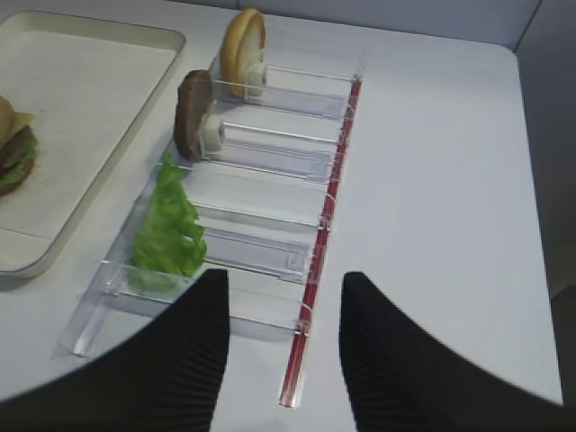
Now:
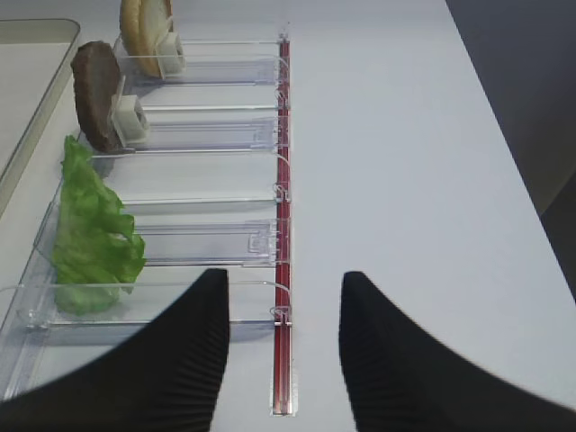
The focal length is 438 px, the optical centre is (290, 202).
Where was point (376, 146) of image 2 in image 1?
[417, 196]
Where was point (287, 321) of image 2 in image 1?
[305, 333]
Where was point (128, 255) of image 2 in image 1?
[192, 254]
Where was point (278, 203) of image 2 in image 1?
[319, 231]
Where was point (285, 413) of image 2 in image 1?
[288, 406]
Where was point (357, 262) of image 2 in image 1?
hidden
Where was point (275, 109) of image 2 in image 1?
[335, 144]
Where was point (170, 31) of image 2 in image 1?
[260, 61]
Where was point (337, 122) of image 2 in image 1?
[386, 167]
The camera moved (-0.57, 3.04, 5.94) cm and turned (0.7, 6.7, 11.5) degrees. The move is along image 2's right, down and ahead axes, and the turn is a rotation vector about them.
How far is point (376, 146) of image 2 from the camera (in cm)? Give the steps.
Same point in image 1: (417, 196)
Lens distortion: small
Corrected for the turn = (417, 196) rotated by (-0.7, -6.7, -11.5) degrees = (360, 182)
Shift in y = 182 - 146 = 36 px
Pixels from centre = 182 - 202 = -20 px
Depth = (focal length * move down - pixels from centre * move ahead) / shift = (438 * 3.04 - (-20) * 5.94) / 36 = (1331.52 - (-118.8)) / 36 = 1450.32 / 36 = 40.3 cm
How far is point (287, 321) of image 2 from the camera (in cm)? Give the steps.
Same point in image 1: (305, 333)
Lens distortion: small
Corrected for the turn = (305, 333) rotated by (-0.7, -6.7, -11.5) degrees = (280, 338)
Shift in y = 338 - 321 = 17 px
Pixels from centre = 338 - 202 = 136 px
Depth = (focal length * move down - pixels from centre * move ahead) / shift = (438 * 3.04 - 136 * 5.94) / 17 = (1331.52 - 807.84) / 17 = 523.68 / 17 = 30.8 cm
